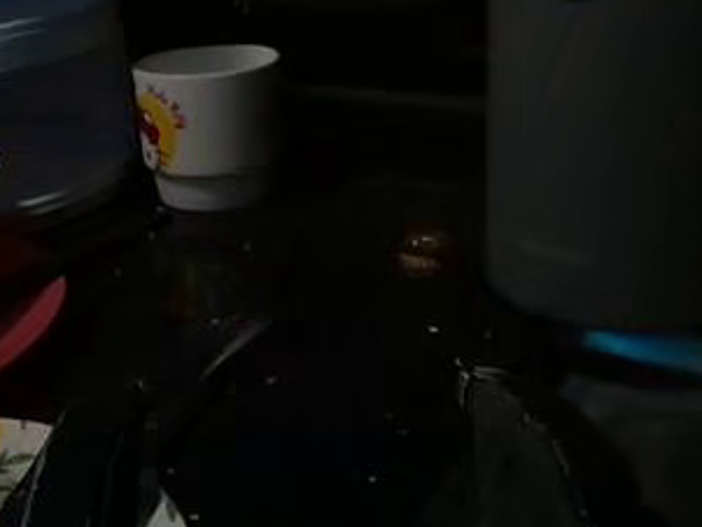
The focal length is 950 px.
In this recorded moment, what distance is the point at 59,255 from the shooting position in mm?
484

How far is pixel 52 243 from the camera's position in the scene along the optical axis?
0.500 m

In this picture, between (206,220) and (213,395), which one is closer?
(213,395)

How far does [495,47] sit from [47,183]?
272 millimetres

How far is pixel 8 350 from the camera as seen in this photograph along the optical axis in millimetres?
362

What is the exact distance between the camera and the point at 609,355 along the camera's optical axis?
404 mm

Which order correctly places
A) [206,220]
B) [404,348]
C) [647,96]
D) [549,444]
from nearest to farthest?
[549,444], [647,96], [404,348], [206,220]

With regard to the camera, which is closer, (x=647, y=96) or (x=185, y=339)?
(x=647, y=96)

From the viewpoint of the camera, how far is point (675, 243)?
37.7 cm

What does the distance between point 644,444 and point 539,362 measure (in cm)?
5.3

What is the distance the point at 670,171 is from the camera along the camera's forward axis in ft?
1.193

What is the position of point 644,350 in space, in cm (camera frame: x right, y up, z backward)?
(12.0, -3.6, -40.6)

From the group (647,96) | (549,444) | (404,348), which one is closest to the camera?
(549,444)

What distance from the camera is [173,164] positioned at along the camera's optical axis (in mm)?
515

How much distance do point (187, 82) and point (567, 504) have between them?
17.20 inches

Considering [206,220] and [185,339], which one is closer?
[185,339]

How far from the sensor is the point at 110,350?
0.404 metres

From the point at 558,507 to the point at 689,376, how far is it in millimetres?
333

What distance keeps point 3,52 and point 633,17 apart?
304 mm

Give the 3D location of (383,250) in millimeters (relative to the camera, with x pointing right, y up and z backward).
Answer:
(16, 7, -505)

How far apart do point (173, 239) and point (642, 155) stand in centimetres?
26.4

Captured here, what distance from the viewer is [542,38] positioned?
1.174 ft

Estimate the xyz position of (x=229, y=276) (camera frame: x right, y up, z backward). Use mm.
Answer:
(-63, -6, -481)
